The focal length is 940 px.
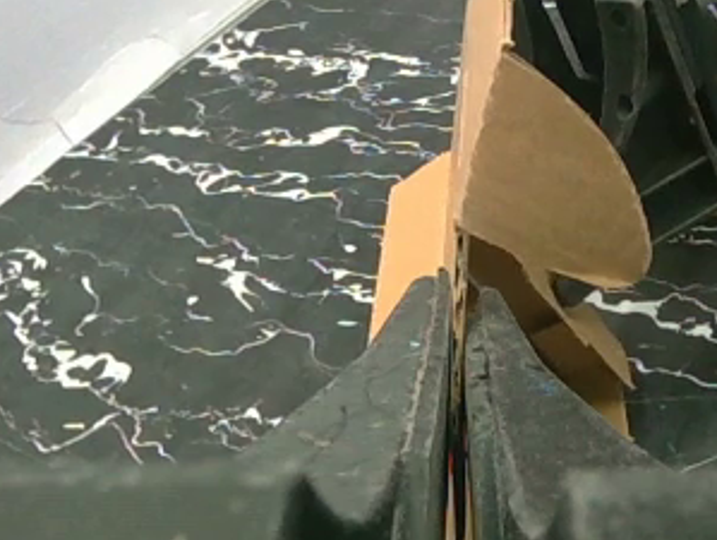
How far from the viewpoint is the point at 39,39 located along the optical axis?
68.3cm

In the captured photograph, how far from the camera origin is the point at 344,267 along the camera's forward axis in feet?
1.728

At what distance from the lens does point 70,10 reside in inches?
27.50

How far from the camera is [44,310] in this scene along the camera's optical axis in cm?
55.6

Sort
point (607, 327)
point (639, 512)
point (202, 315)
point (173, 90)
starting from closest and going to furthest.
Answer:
point (639, 512)
point (607, 327)
point (202, 315)
point (173, 90)

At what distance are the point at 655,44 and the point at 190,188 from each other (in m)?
0.358

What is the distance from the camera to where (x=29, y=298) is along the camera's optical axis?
0.567 m

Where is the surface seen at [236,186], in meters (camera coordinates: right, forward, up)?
(-0.076, 0.608, 0.054)

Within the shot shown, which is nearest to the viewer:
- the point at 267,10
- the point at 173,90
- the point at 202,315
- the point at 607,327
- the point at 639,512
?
the point at 639,512

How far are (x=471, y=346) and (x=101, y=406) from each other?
400mm

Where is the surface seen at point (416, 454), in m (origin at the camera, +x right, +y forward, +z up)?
(0.005, 0.085, -0.016)

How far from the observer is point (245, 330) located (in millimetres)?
507

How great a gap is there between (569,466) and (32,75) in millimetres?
673

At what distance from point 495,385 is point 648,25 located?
268 mm

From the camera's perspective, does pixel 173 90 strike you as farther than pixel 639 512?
Yes

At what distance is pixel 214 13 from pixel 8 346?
1.212ft

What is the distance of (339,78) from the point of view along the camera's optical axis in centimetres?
68.4

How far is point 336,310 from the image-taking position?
1.649ft

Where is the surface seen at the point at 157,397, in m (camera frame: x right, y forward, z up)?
(-0.098, 0.485, -0.062)

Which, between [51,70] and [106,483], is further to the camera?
[51,70]

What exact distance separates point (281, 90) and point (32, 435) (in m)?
0.310

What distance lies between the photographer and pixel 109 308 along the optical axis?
0.545 m

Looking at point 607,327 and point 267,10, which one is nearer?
point 607,327
